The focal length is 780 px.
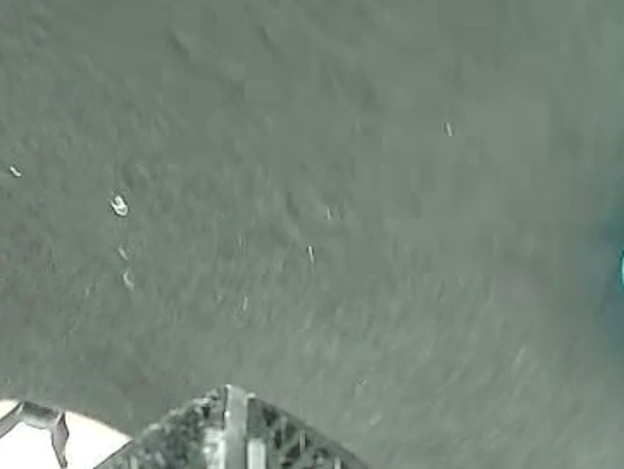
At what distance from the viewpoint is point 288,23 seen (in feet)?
0.652

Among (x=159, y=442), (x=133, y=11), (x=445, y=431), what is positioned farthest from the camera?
(x=445, y=431)

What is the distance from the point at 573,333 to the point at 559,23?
0.086m

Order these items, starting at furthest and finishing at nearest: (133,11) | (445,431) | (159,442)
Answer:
(445,431) → (133,11) → (159,442)

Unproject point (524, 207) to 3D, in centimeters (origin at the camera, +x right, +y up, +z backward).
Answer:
(5.7, 0.7, -21.6)

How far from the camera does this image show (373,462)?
0.244 meters

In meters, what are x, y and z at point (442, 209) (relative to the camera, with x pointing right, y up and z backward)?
(0.035, 0.007, -0.216)

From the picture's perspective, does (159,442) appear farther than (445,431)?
No

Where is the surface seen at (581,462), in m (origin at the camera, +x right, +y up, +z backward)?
(0.083, -0.071, -0.245)

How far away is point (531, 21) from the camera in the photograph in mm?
200

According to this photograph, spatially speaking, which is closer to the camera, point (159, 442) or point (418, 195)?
point (159, 442)

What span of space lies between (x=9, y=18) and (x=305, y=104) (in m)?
0.078

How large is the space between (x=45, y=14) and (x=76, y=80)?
17mm

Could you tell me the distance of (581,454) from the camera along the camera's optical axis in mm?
244

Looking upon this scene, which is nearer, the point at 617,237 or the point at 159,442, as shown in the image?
the point at 159,442

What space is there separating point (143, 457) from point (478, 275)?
135 mm

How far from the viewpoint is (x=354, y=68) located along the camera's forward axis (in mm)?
203

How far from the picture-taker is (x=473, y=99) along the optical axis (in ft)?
0.676

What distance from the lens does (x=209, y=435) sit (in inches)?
4.70

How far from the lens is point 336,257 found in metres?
0.220

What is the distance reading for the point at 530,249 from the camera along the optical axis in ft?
0.722

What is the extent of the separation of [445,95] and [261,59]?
0.048m
